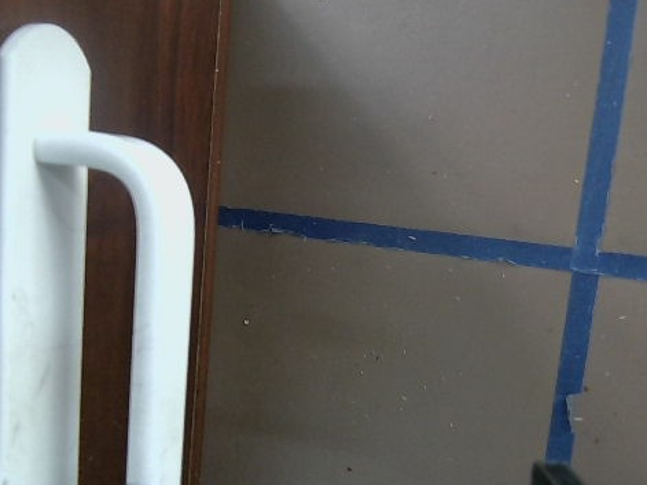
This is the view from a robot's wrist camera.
Query: Is point (367, 279) more remote from the camera than point (17, 217)?
Options: No | Yes
Result: Yes
Query: does point (319, 381) sit further than 10 cm away from the lens
Options: Yes | No
Result: Yes
Query: So how far is point (508, 191) from point (415, 388)?
Options: 9.3 cm | 16.7 cm | 5.1 cm | 2.9 cm
Result: 9.3 cm
Query: Estimate how far point (17, 217) lies from point (263, 209) in the physical scene.
Options: 17.0 cm | 24.4 cm | 11.9 cm
Result: 17.0 cm
Query: is the camera less than 49 cm away from point (445, 290)
Options: No | Yes
Result: Yes
Query: i need the depth for point (508, 191)
Options: 3.4 cm | 6.8 cm | 26.5 cm | 13.4 cm
Result: 26.5 cm
